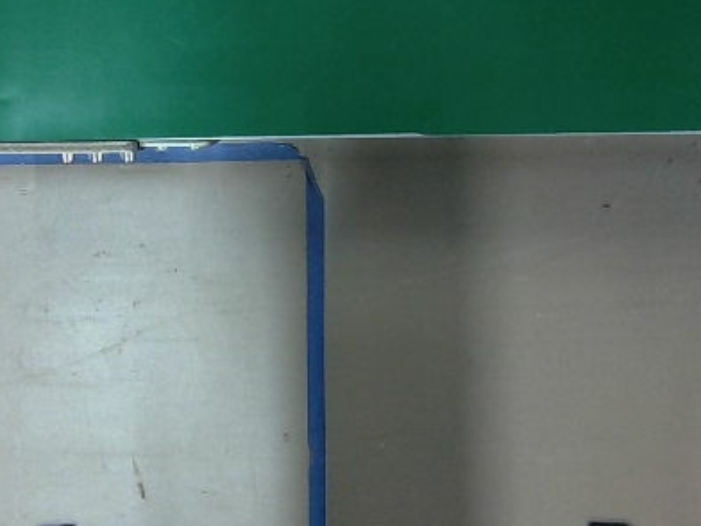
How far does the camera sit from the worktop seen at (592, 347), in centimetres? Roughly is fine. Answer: Roughly 49 cm from the viewpoint.
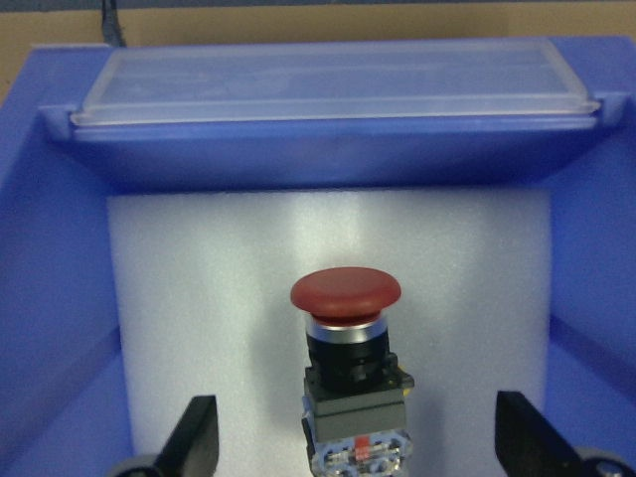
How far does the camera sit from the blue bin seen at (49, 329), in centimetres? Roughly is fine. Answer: Roughly 14 cm from the viewpoint.
